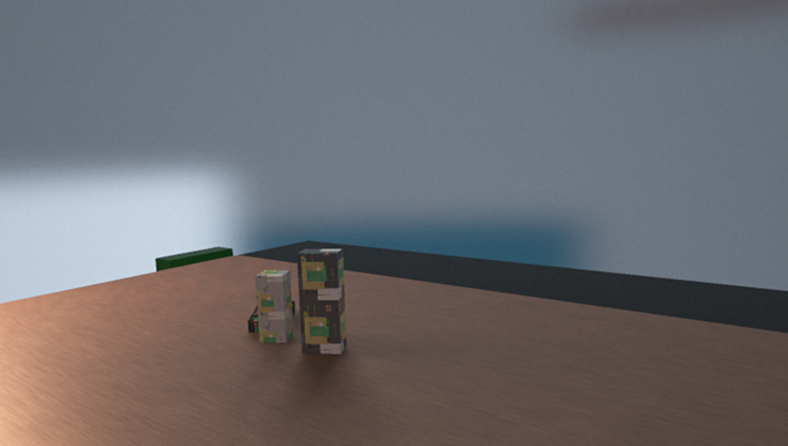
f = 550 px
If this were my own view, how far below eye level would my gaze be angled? 7°
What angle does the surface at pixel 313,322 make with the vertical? 0°
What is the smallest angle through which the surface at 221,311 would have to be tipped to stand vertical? 90°
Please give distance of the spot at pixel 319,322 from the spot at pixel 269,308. 3.5 inches
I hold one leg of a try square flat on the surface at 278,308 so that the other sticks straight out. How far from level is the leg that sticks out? 0°
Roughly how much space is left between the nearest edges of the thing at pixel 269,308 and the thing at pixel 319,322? 1.3 inches
